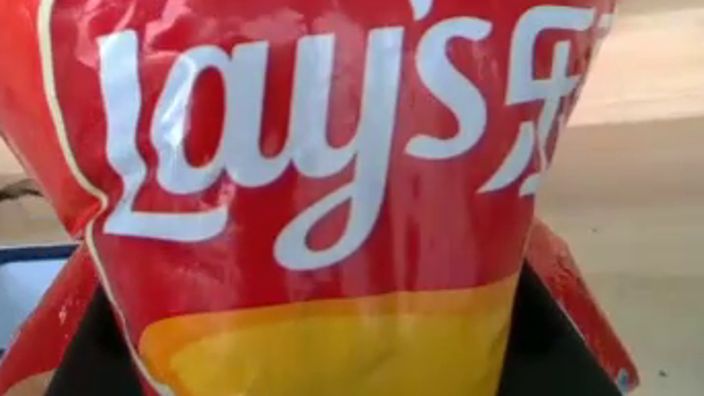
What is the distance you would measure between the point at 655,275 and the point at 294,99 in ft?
1.167

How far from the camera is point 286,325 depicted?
6.3 cm

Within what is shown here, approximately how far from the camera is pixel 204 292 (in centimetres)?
6.2

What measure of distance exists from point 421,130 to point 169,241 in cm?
2.5

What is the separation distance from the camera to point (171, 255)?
0.199 feet

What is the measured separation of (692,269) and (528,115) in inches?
13.68

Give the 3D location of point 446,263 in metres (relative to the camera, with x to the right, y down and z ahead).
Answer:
(0.009, 0.006, 0.066)

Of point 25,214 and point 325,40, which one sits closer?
point 325,40

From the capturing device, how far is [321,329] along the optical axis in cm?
6.4

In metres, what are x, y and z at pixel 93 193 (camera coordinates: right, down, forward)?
(-0.024, 0.000, 0.060)

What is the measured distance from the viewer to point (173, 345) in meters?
0.064

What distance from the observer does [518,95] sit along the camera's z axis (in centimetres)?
6.5

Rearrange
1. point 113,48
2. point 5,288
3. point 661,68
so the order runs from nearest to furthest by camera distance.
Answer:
point 113,48
point 5,288
point 661,68

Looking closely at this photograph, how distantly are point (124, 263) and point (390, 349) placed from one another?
2.7cm

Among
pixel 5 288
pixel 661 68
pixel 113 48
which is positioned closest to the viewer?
pixel 113 48

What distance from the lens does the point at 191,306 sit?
0.204 feet

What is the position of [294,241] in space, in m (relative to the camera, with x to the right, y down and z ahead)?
(-0.005, 0.004, 0.061)

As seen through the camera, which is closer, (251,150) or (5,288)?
(251,150)

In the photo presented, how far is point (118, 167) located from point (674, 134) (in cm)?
50.0

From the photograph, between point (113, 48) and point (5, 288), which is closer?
point (113, 48)

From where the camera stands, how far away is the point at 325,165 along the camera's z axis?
2.33 inches

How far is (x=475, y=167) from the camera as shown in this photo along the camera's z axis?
6.5 centimetres
